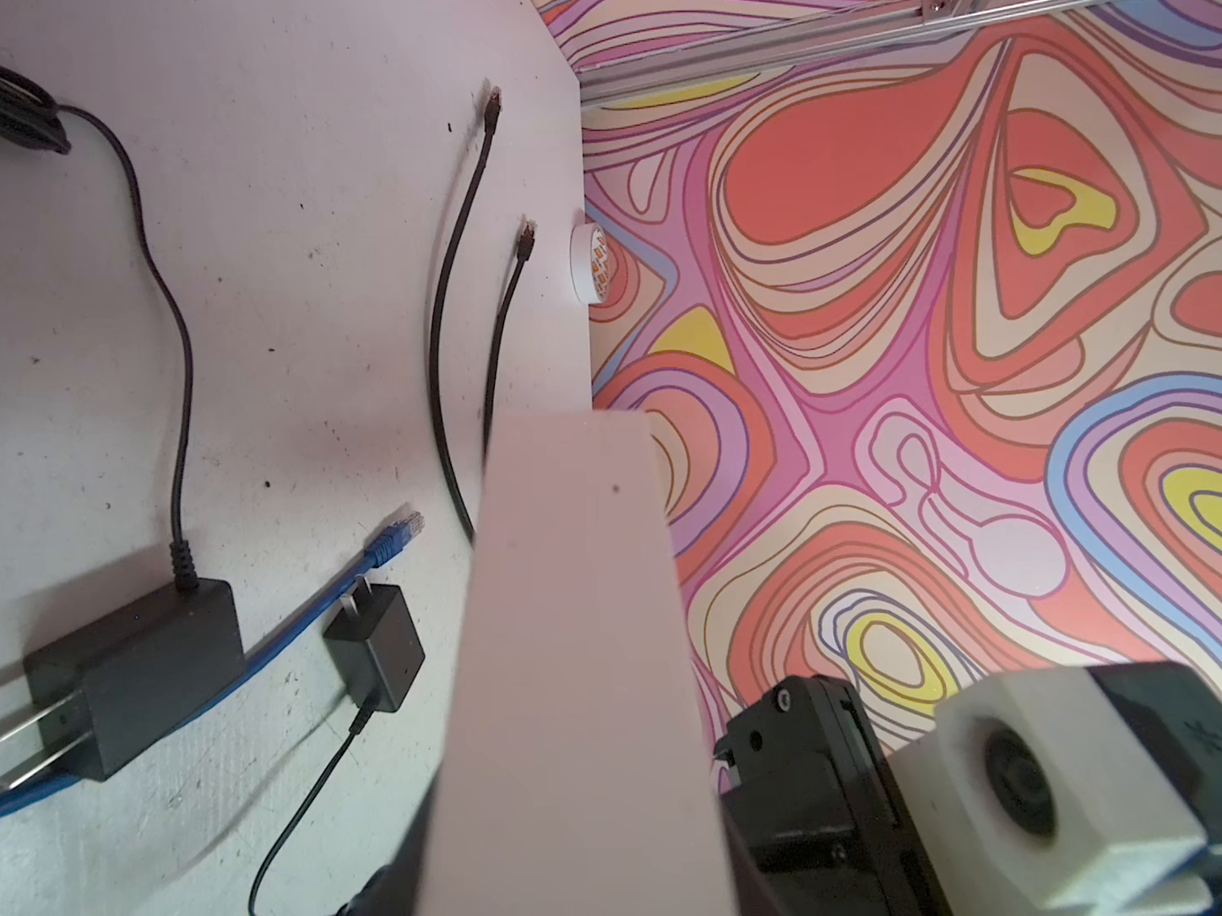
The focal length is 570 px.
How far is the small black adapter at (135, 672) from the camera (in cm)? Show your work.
Real size ≈ 3.9 cm
Endpoints: (106, 614), (166, 733)
Size in the image = sqrt((166 - 106)^2 + (733 - 614)^2) = 133 px
Depth = focal length * real size / size in the image = 570 * 3.9 / 133 = 16.7 cm
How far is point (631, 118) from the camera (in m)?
0.774
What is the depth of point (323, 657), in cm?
27.5
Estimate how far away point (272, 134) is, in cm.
25.4
